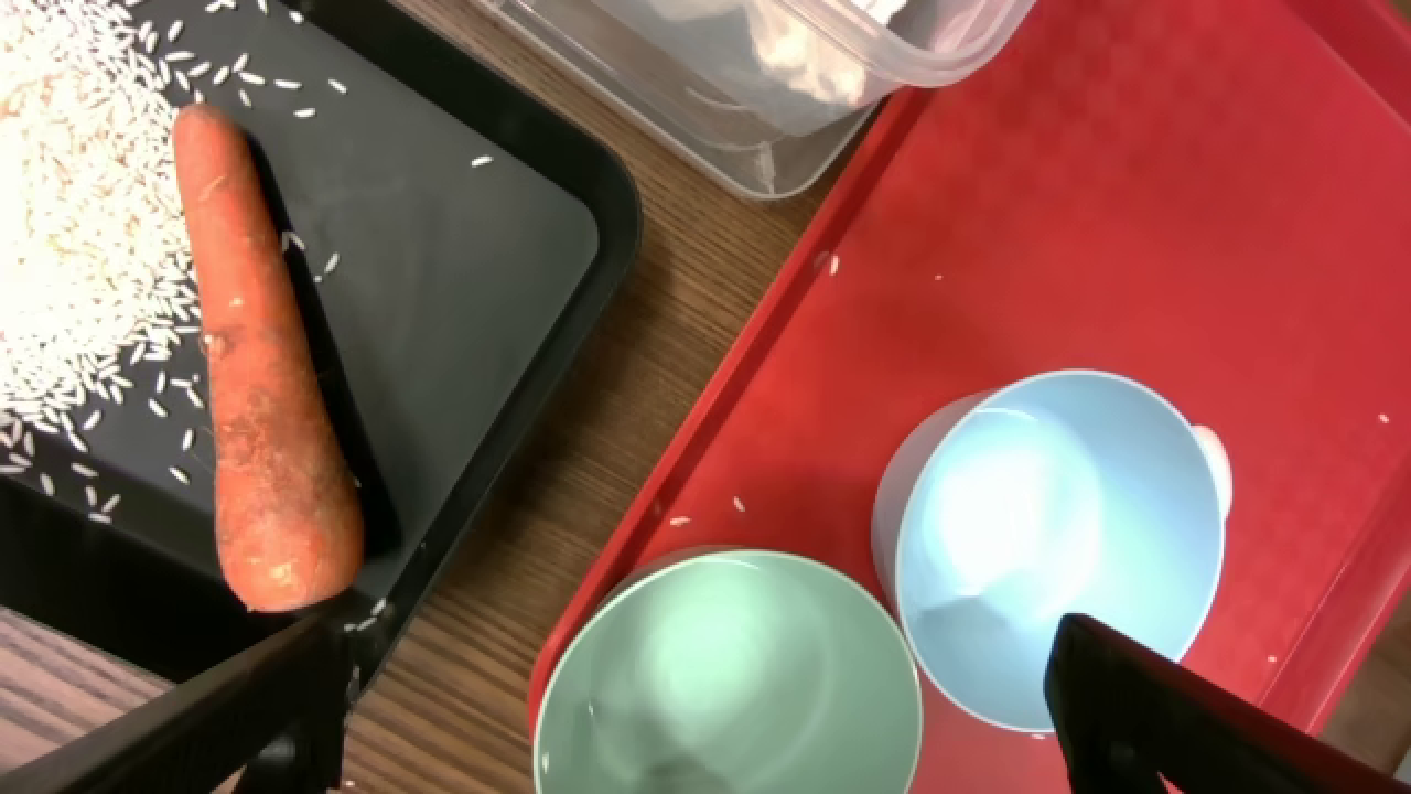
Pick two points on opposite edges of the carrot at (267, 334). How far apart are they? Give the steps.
True size ≈ 13.7 cm
Opposite edges: (248, 149), (297, 607)
Size in pixels = √((297 - 248)² + (607 - 149)²) = 461 px
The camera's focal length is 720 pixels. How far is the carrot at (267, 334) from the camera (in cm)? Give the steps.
Depth = focal length × true size / size in pixels = 720 × 13.7 / 461 = 21.4 cm
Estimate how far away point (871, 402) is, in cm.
26.5
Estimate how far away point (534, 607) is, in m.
0.250
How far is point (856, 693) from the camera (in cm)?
25.0
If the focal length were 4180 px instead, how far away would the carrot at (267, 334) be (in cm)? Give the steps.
Depth = focal length × true size / size in pixels = 4180 × 13.7 / 461 = 124.2 cm
